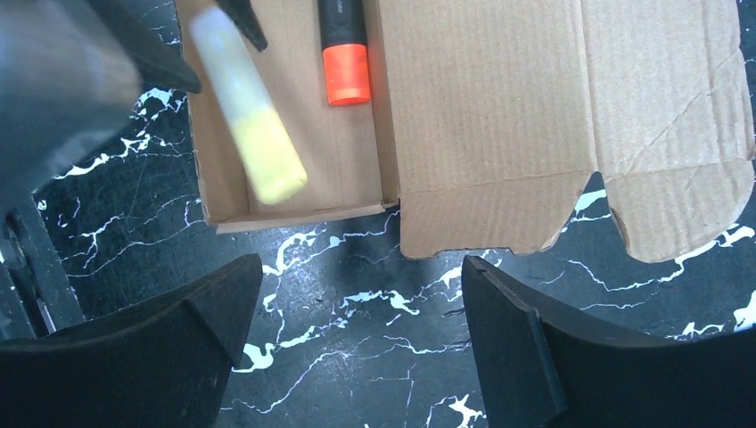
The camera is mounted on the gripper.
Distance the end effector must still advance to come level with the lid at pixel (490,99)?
Roughly 2.7 inches.

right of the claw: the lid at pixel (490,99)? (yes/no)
yes

